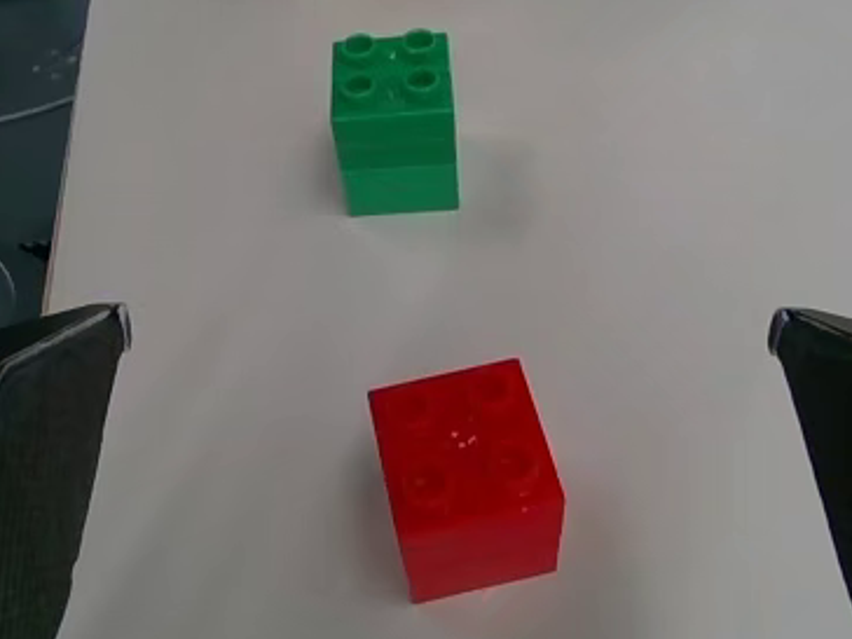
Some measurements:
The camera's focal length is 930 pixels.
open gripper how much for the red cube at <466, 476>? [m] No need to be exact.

0.03

